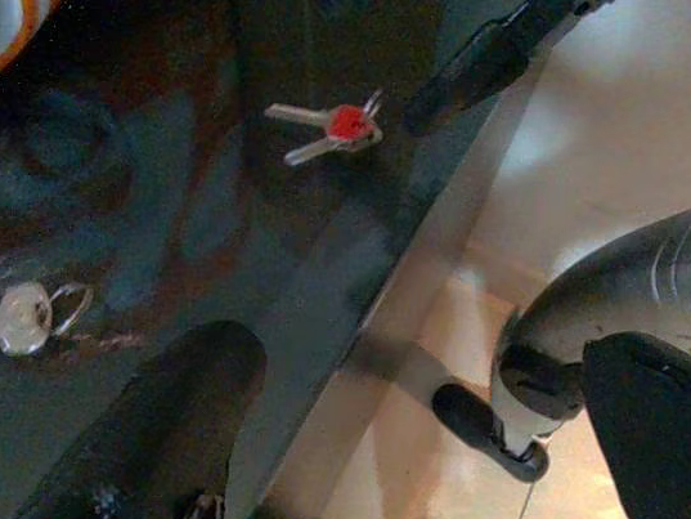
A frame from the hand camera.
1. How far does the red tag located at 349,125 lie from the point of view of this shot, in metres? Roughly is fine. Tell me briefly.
The range from the camera to the red tag located at 349,125 is 0.26 metres.
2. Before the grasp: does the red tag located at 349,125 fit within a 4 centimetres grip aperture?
yes
